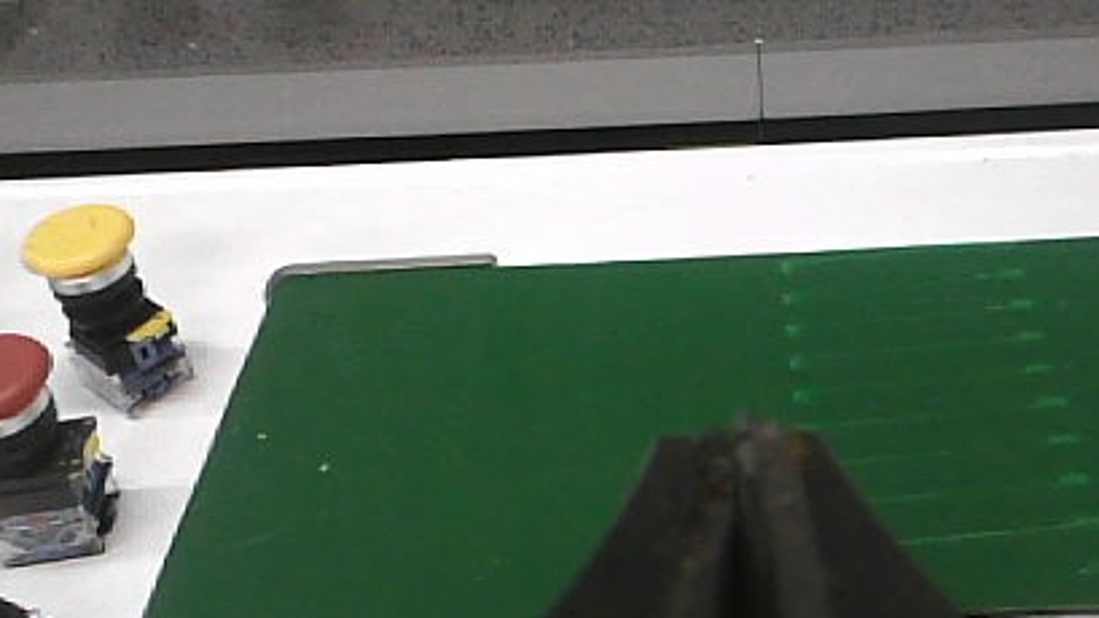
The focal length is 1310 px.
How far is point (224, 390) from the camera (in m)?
0.513
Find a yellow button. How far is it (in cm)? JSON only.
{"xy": [76, 240], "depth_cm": 47.0}
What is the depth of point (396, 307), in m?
0.439
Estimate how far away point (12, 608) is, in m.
0.390
